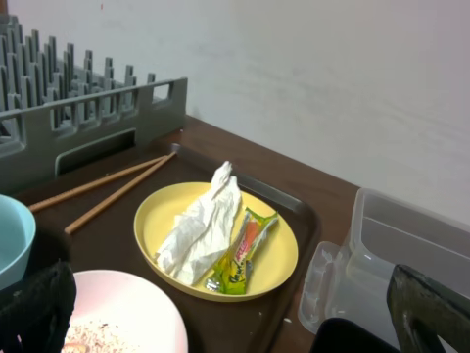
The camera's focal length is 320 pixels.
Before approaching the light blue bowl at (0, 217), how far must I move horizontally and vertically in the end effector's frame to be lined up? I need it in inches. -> The gripper should go 8.0 in left and 3.1 in down.
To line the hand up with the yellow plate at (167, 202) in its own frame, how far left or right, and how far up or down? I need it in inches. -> In the end effector's frame, pointing the fingers straight at the yellow plate at (167, 202) calls for a shift of 3.0 in left and 4.9 in down.
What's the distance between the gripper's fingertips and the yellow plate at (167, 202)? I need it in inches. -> About 12.3 in from the yellow plate at (167, 202).
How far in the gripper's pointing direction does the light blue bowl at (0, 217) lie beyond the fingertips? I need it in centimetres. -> About 16.7 cm, forward only.
